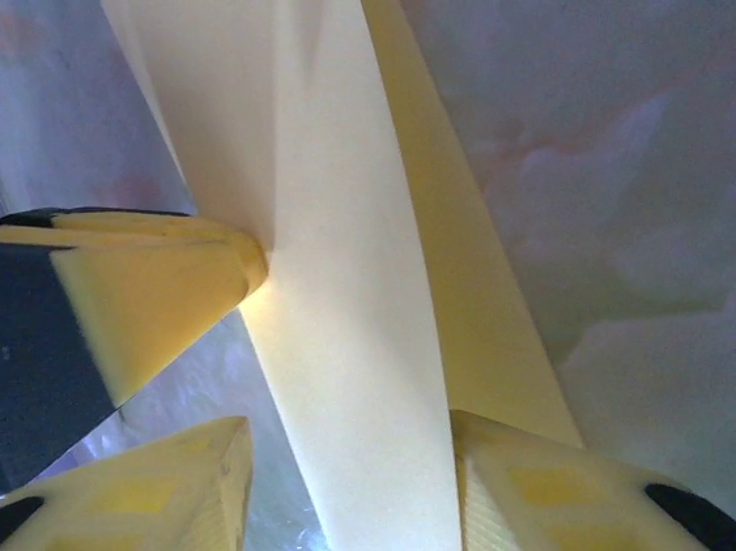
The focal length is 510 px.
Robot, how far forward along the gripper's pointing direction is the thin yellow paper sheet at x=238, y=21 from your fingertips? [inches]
2.3 in

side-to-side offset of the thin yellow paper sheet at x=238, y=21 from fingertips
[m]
Left: 0.023 m

